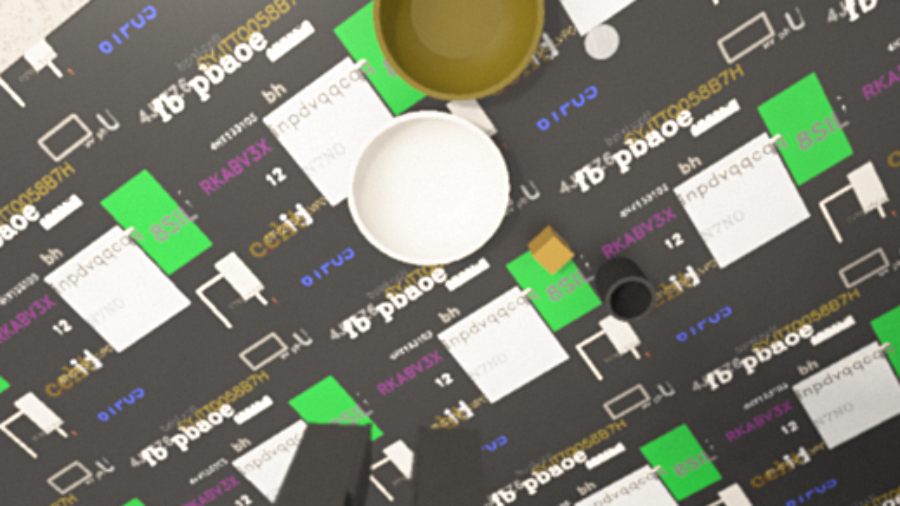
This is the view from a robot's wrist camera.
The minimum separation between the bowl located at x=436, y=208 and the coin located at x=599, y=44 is 8 cm.
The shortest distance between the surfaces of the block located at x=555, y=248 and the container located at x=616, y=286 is 3 cm.
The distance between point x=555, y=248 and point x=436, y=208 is 9 cm.
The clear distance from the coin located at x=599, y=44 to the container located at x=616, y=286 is 14 cm.
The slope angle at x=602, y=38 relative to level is 0 degrees.
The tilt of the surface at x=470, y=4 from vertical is 90 degrees.
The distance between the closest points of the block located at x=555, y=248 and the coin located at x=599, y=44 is 12 cm.
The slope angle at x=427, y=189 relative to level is 0 degrees.
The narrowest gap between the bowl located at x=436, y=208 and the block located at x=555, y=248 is 4 cm.
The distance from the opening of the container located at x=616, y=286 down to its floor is 3 cm.
